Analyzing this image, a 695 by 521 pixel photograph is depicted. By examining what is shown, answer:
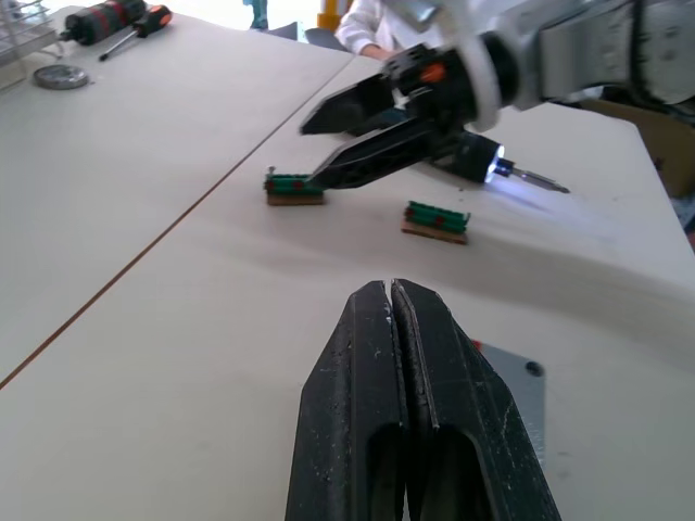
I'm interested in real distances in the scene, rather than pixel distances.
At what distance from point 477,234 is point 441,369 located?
0.284m

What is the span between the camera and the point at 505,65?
0.832 ft

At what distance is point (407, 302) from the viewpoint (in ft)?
0.264

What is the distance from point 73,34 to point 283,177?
36.1cm

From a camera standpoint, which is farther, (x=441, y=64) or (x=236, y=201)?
(x=236, y=201)

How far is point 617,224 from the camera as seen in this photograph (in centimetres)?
37.6

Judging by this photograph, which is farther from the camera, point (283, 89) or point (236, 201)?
point (283, 89)

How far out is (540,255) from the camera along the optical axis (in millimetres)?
326

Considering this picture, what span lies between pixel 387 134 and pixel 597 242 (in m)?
0.212

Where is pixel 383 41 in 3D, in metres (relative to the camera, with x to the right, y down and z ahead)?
(0.082, -0.485, 0.946)

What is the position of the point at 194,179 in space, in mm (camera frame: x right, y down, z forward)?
(-120, -63, 337)

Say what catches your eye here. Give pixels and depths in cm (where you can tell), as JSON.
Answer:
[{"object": "electric screwdriver", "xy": [534, 180], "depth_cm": 39.9}, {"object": "lid", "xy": [509, 375]}]

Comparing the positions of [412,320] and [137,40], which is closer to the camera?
[412,320]

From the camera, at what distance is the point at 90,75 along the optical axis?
17.75 inches

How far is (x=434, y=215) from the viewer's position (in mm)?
321

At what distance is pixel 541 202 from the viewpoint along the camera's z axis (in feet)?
1.261

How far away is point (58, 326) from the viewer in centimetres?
22.5

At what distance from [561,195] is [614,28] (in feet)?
0.615
